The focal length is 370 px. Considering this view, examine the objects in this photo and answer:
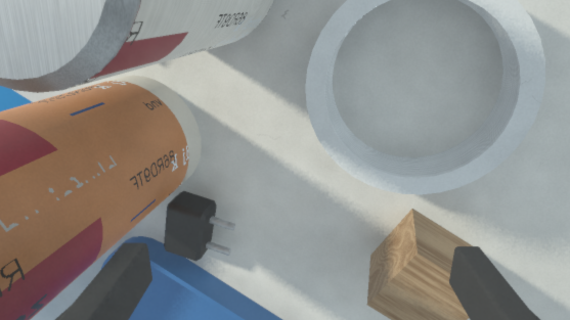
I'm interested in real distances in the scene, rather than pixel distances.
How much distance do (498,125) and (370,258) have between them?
0.10 meters

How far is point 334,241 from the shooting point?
21.6 cm

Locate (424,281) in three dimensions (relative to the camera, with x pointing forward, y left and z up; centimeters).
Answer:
(16.5, -6.3, -5.5)

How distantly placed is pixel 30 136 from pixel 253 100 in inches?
3.87

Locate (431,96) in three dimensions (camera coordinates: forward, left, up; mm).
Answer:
(171, -69, 30)

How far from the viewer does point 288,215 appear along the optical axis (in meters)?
0.22

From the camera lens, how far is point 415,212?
7.62 inches

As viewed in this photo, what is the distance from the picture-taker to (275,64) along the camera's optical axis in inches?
7.25

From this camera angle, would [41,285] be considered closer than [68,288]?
Yes

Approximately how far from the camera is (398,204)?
19.7cm

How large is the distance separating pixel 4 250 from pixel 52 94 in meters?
0.15

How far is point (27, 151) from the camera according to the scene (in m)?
0.12

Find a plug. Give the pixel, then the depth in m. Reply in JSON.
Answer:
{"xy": [192, 226], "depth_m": 0.212}

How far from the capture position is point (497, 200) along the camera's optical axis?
18.2 cm

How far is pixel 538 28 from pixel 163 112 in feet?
0.57

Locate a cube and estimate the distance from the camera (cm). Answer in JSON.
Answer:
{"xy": [417, 278], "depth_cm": 16.6}

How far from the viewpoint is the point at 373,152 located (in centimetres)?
18.2

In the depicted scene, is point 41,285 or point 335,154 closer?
point 41,285
